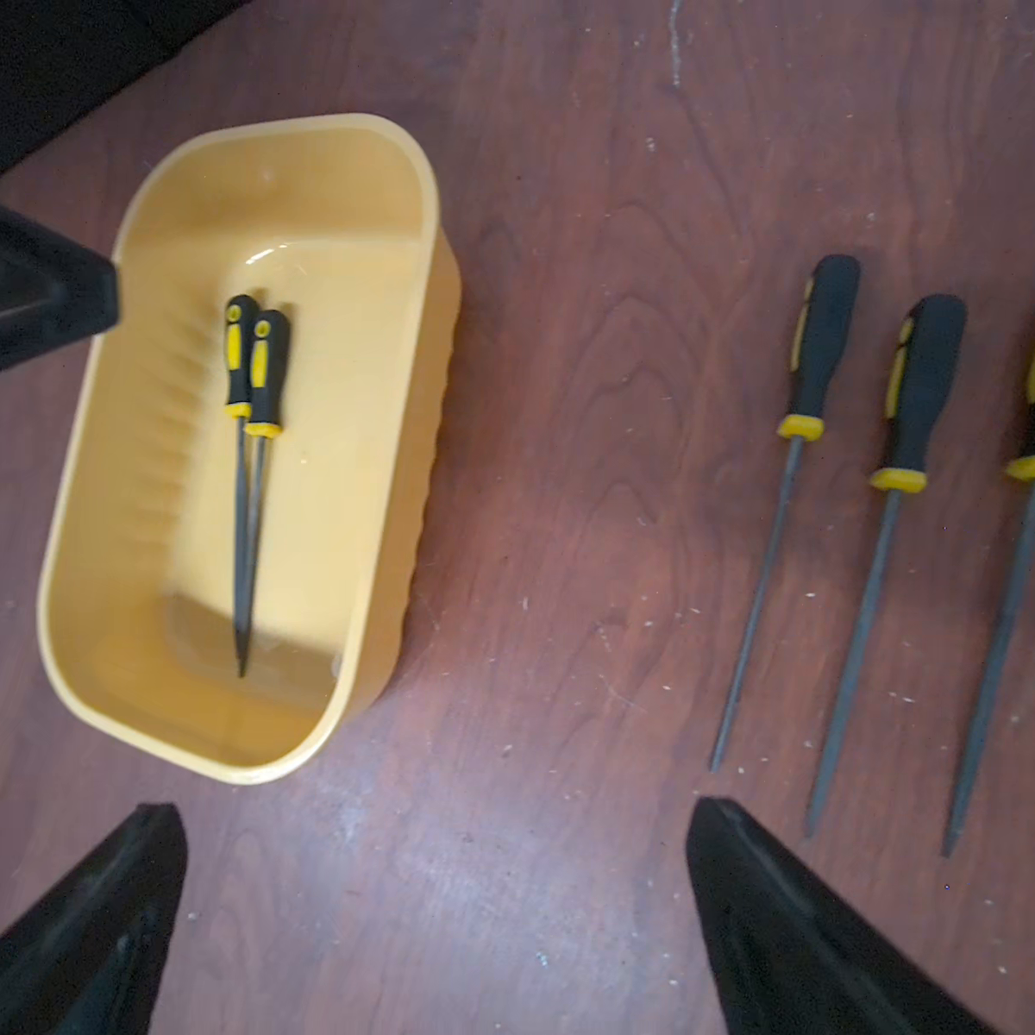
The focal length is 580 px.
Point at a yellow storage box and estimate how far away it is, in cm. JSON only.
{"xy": [291, 213], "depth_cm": 29.2}
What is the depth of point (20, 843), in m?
0.336
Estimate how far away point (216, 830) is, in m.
0.285
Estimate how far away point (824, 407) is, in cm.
21.0
